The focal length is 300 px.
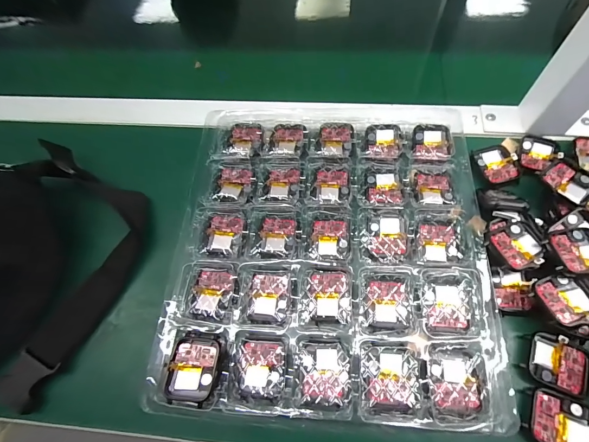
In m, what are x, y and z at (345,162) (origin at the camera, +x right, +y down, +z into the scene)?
(0.052, -0.058, 0.302)

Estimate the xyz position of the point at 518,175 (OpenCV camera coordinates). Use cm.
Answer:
(21.9, -4.5, 28.3)

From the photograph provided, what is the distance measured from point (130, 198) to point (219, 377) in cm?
17.9

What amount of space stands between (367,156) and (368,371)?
196 mm

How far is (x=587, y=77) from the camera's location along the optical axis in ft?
0.796

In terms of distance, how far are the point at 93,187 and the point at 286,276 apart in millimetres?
233

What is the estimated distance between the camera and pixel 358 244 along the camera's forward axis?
26.5cm

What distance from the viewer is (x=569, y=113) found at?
27.8 centimetres

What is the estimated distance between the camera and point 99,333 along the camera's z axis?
0.269 metres

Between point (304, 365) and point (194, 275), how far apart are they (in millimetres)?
121

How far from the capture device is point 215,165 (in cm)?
32.0

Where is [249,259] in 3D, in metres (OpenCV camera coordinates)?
(-0.038, 0.034, 0.267)

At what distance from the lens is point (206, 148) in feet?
1.058

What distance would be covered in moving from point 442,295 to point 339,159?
158 millimetres

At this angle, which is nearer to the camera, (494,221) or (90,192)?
(494,221)

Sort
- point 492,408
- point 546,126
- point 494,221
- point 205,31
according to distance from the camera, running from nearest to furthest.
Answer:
1. point 492,408
2. point 494,221
3. point 546,126
4. point 205,31

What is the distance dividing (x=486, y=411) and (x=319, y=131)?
28.2 centimetres

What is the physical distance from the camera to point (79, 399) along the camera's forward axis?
0.869 feet

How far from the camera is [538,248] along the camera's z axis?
23.5cm

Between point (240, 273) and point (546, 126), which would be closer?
point (240, 273)

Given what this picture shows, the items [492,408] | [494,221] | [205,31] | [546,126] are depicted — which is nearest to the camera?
[492,408]

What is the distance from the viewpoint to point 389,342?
0.763ft

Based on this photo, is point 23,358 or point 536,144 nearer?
point 23,358
